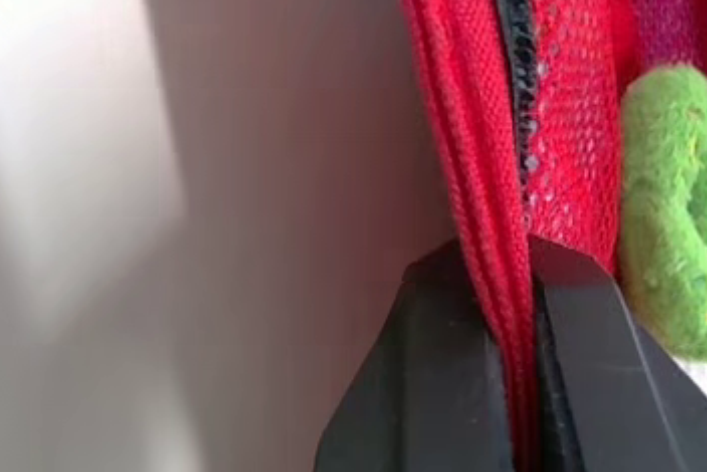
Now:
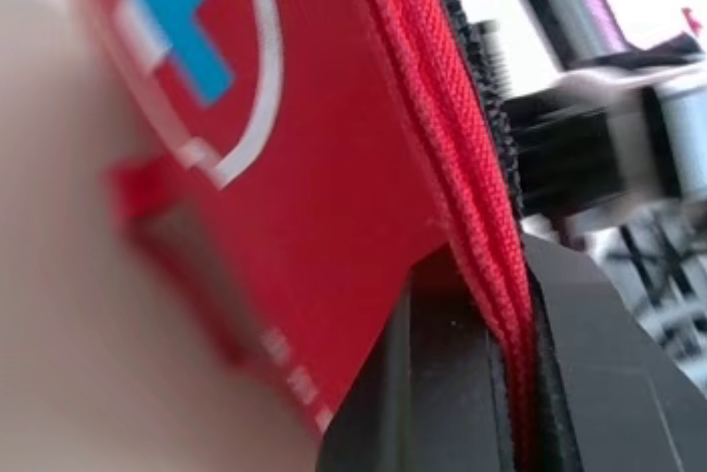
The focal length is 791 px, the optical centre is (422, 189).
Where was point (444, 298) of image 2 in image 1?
on the gripper
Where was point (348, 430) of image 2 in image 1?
on the gripper
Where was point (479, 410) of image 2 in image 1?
on the gripper
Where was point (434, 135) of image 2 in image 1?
moved
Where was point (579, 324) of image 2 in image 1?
on the gripper
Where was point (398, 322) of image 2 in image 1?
on the gripper
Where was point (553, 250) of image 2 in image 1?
on the gripper
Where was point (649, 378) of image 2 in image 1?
on the gripper
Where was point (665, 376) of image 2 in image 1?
on the gripper
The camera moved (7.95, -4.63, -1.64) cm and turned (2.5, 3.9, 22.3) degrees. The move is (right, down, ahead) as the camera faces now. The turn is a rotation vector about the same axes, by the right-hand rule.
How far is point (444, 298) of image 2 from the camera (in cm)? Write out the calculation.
Match in image 1: it moves with the camera, so can't triangulate
Depth by eye ≈ 7.3 cm
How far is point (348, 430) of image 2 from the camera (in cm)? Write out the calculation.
Match in image 1: it moves with the camera, so can't triangulate
Depth by eye ≈ 6.3 cm
